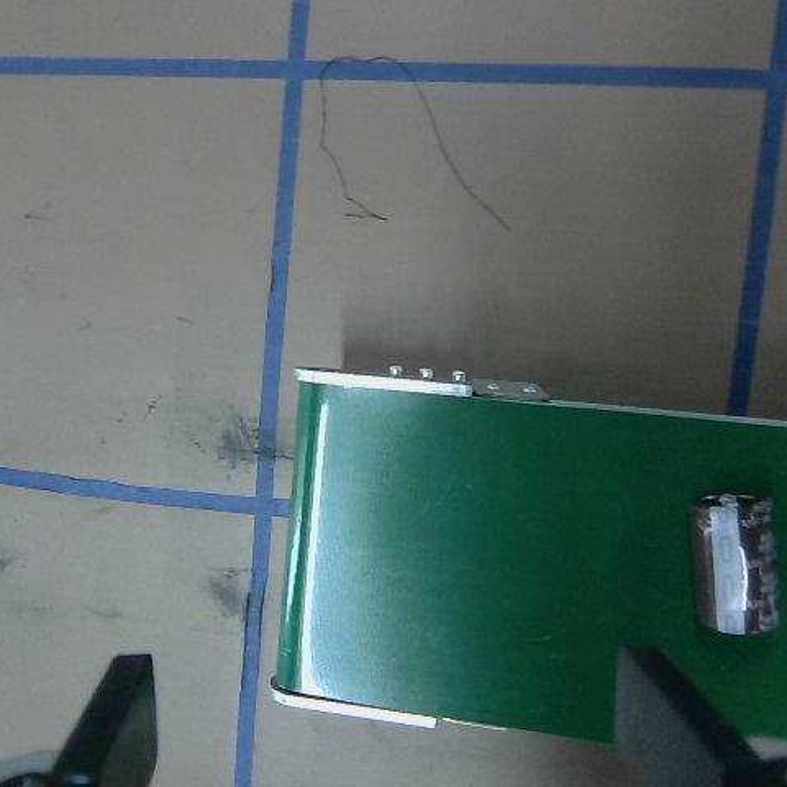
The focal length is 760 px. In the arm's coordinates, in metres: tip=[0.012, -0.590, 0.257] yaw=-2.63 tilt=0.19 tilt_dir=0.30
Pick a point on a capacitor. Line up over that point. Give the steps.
Capacitor: at (733, 540)
Where the gripper would land: (426, 493)
Gap right in the image: about 0.128 m
Gap up in the image: about -0.013 m
Image right, in the arm's axes = (cos(yaw), sin(yaw)) = (cos(-2.63), sin(-2.63)) = (-0.872, -0.490)
Image up, in the arm's axes = (-sin(yaw), cos(yaw)) = (0.490, -0.872)
Move = gap right * image right + gap up * image up = 0.128 * (-0.872, -0.490) + (-0.013) * (0.490, -0.872) = (-0.118, -0.051) m
Goal = tip + move = (0.012, -0.590) + (-0.118, -0.051) = (-0.106, -0.641) m
Length of the move = sqrt((-0.118)^2 + (-0.051)^2) = 0.129 m
Lined up already (within 0.02 m)? 0.129 >= 0.02, so no
